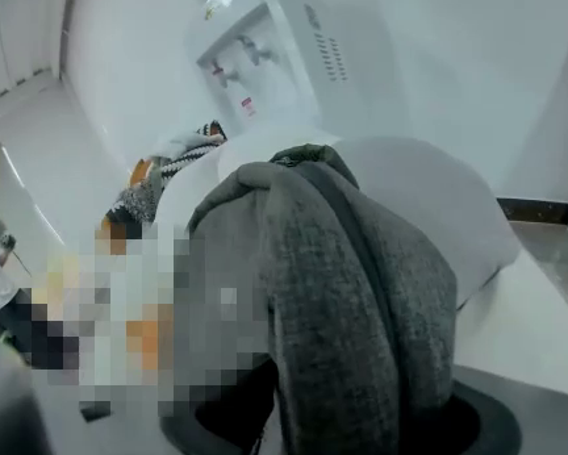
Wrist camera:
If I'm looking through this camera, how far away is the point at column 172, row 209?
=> Around 41.6 centimetres.
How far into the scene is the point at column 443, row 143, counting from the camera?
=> Maybe 48.6 centimetres.
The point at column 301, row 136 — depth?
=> It's 31.5 centimetres away.
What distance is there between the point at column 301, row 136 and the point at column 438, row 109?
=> It's about 47.8 centimetres.
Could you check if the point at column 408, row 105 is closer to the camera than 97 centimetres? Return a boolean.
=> true
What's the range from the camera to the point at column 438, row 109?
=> Its depth is about 44.1 centimetres.
